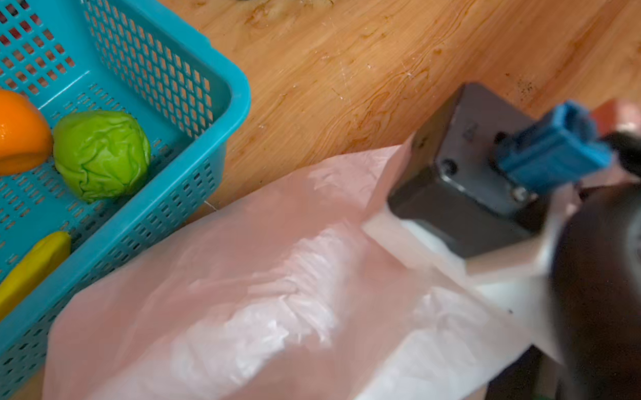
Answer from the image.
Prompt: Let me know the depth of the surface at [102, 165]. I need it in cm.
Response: 26.4 centimetres

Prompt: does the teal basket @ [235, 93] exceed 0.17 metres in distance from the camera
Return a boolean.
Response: true

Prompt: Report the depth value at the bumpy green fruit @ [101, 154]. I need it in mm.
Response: 263 millimetres

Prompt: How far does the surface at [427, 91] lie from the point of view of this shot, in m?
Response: 0.379 metres

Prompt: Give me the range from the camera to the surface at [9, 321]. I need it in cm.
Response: 16.9 centimetres

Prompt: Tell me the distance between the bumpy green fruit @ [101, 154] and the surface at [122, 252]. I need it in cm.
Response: 8.1 centimetres

